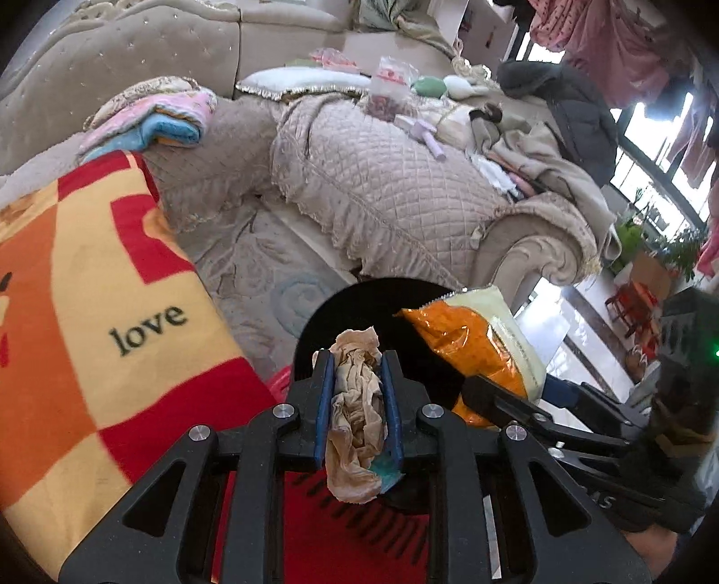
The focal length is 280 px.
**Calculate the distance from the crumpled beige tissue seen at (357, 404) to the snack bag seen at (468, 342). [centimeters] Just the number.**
8.2

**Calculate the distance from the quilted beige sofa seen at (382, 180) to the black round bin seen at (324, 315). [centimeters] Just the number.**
58.0

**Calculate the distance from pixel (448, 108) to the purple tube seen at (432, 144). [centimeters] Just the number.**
34.3

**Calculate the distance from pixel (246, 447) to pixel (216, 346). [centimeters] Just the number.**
11.1

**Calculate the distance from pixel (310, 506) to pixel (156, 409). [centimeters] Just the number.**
9.6

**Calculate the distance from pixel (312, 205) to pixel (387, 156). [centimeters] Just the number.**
35.9

